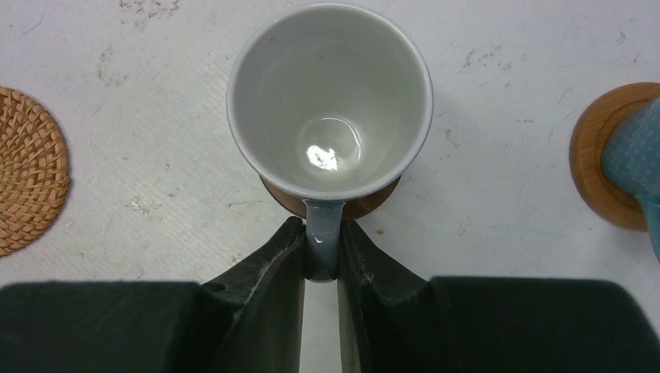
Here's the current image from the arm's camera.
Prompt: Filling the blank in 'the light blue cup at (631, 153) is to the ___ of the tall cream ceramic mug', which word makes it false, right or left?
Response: Left.

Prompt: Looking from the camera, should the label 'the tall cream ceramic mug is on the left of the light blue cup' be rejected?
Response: No.

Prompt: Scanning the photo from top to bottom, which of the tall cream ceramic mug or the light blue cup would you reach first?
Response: The tall cream ceramic mug.

